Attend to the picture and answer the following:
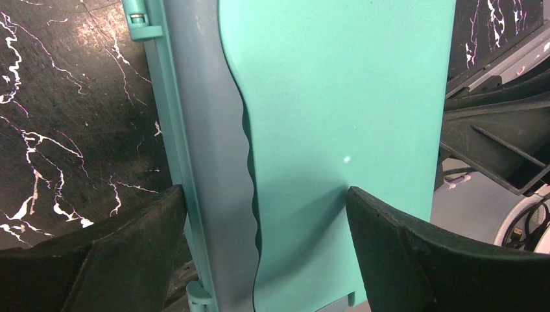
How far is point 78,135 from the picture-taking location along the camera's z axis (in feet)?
0.716

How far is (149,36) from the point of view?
0.324 ft

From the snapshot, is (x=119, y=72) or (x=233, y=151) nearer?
(x=233, y=151)

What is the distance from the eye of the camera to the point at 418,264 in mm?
77

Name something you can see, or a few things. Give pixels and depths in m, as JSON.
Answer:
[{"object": "hinges", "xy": [137, 16], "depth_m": 0.101}, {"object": "flat lid", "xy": [337, 97], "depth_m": 0.126}]

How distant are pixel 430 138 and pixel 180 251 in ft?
0.802

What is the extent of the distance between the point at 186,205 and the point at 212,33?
8.5 cm

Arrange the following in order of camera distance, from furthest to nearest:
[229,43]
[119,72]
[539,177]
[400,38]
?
[119,72] → [539,177] → [400,38] → [229,43]

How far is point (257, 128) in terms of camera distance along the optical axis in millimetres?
113

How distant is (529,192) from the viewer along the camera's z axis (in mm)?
193

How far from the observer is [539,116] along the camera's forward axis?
0.595 feet

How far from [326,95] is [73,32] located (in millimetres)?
195

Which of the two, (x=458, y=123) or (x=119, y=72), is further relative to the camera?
(x=119, y=72)

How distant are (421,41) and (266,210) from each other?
0.115 m

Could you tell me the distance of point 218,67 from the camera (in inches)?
3.94

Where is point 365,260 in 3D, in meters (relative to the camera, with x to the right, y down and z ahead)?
(0.041, 0.044, 0.119)

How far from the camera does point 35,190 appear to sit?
215 millimetres

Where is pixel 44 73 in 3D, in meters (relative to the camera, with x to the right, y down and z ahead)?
(-0.162, -0.061, 0.199)
